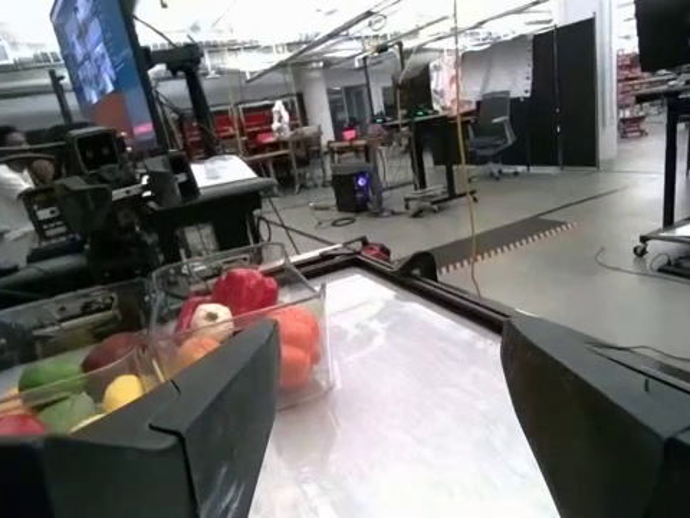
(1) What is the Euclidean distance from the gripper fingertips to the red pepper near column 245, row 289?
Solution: Approximately 423 mm.
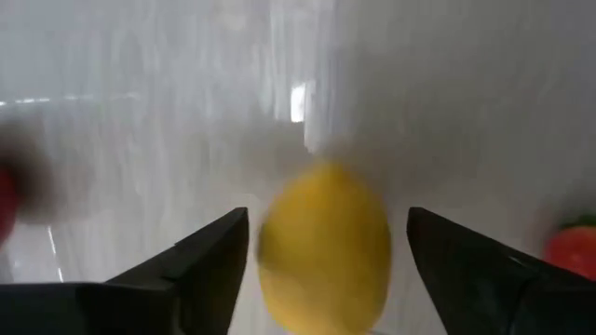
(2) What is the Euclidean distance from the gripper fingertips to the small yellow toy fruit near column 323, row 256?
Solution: Approximately 16 mm.
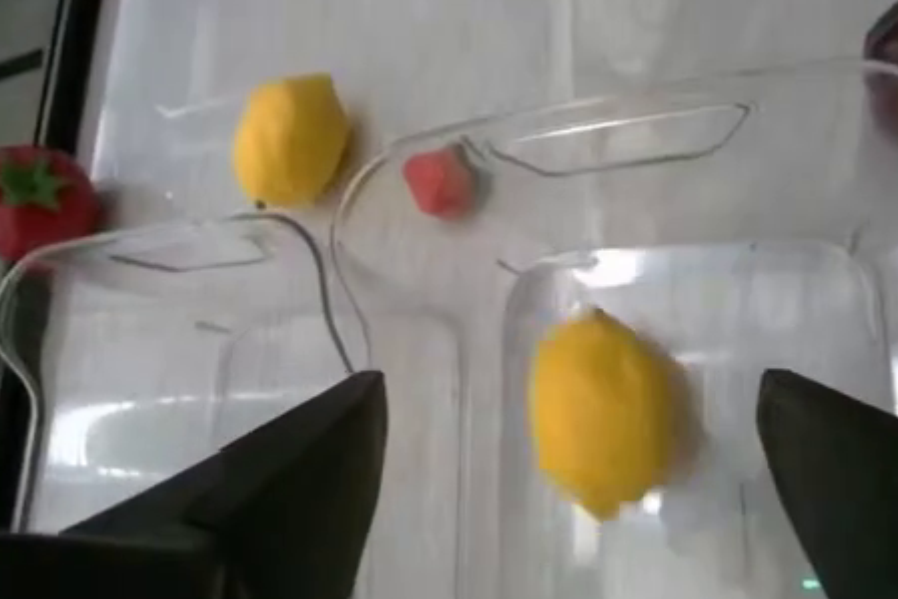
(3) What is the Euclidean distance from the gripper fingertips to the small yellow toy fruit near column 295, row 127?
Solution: Approximately 244 mm.
